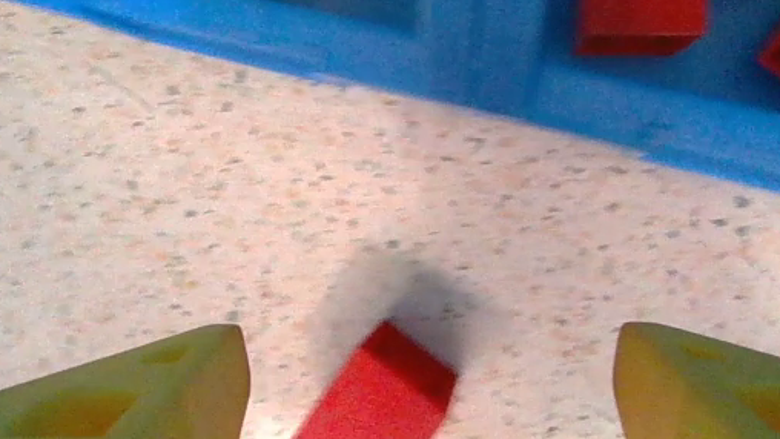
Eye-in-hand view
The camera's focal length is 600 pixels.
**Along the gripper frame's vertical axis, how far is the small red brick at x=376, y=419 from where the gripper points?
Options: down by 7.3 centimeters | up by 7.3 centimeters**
down by 7.3 centimeters

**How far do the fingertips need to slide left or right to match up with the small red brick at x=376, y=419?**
left by 1.4 centimeters

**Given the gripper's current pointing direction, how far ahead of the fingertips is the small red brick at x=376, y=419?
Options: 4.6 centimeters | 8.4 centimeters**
4.6 centimeters

